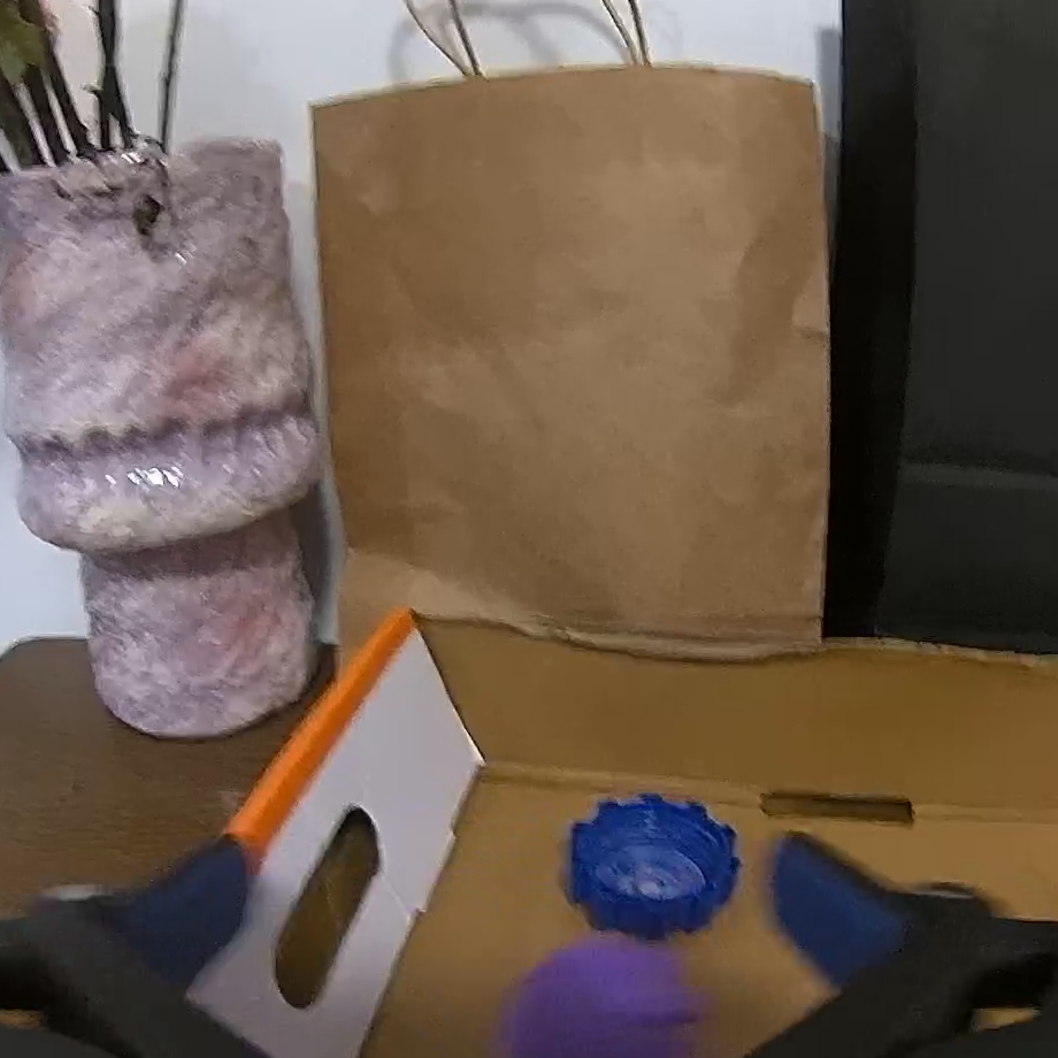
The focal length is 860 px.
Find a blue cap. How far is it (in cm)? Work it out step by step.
Location: (652, 861)
Edge pixels: (568, 849), (735, 885)
Size in the image = √((735 − 568)² + (885 − 849)²) = 171 px
True size ≈ 5.3 cm
Distance from the camera = focal length × true size / size in the image = 860 × 5.3 / 171 = 26.7 cm
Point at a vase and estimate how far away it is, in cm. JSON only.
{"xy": [155, 439], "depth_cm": 28.7}
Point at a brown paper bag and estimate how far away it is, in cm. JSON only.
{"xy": [574, 347], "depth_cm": 31.3}
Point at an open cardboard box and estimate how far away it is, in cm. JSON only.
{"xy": [838, 721], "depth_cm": 29.0}
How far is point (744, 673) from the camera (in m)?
0.289
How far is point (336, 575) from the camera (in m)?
0.410
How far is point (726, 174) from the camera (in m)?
0.282
